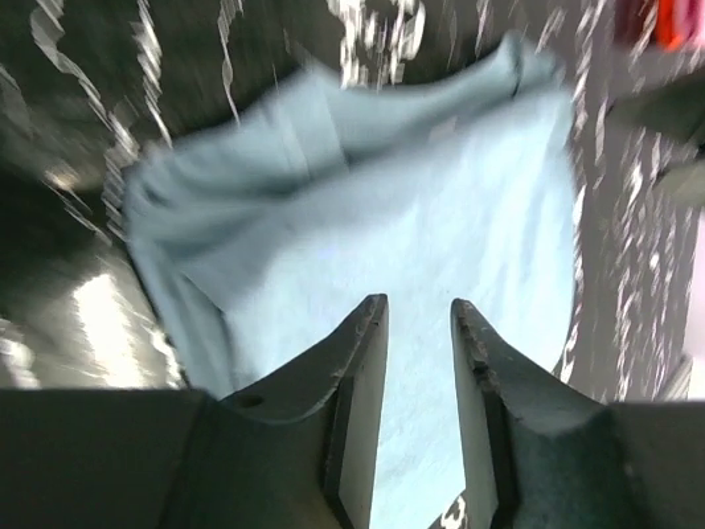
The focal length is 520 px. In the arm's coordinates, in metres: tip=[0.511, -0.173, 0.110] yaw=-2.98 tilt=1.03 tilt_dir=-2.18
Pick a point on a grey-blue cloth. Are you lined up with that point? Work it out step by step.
Grey-blue cloth: at (427, 195)
Where the gripper would land if it went straight down: (297, 274)
Gap right in the picture ≈ 0.070 m
Gap up in the picture ≈ 0.023 m
Picture right, in the arm's axes = (cos(yaw), sin(yaw)) = (cos(-2.98), sin(-2.98)) = (-0.987, -0.161)
Picture up, in the arm's axes = (-sin(yaw), cos(yaw)) = (0.161, -0.987)
Move = gap right × picture right + gap up × picture up = 0.070 × (-0.987, -0.161) + 0.023 × (0.161, -0.987) = (-0.065, -0.034) m
Target = tip + move = (0.511, -0.173) + (-0.065, -0.034) = (0.446, -0.207) m
Length of the move = √((-0.065)² + (-0.034)²) = 0.073 m
Lined up (within 0.02 m)? 0.073 ≥ 0.02, so no
